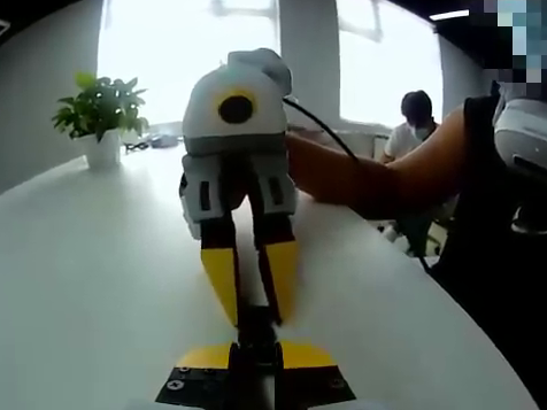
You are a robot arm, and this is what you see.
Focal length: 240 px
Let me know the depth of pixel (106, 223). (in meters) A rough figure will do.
0.27 m from the camera.
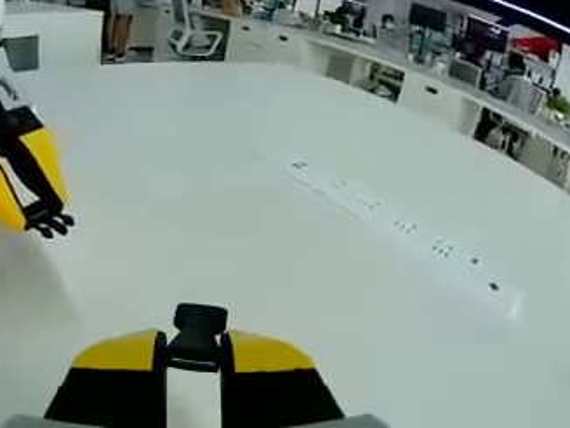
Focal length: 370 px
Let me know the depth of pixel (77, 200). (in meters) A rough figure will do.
0.23 m from the camera.
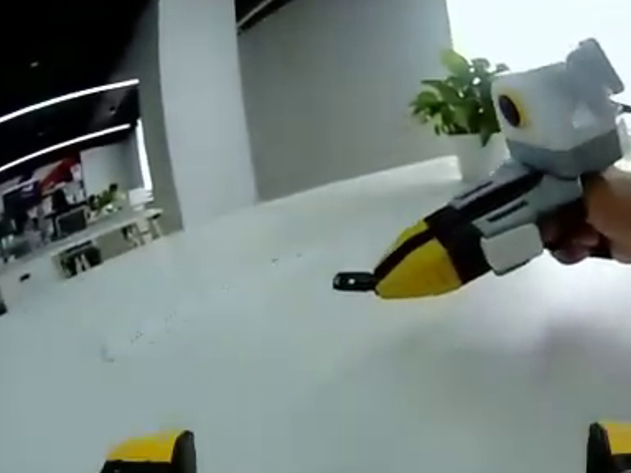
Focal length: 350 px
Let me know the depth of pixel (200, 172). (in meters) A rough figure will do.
2.45 m from the camera.
